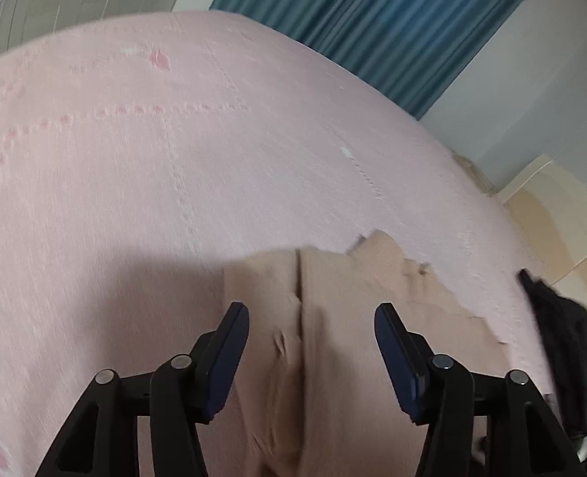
closer: pixel 99,312 or pixel 178,39: Pixel 99,312.
pixel 412,230 or pixel 266,64 farther away: Pixel 266,64.
pixel 142,115 depth estimate: 26.6 centimeters.
pixel 412,230–pixel 99,312 distance: 43.3 centimeters.
measured distance pixel 266,64 to pixel 533,174: 194.8 centimeters.
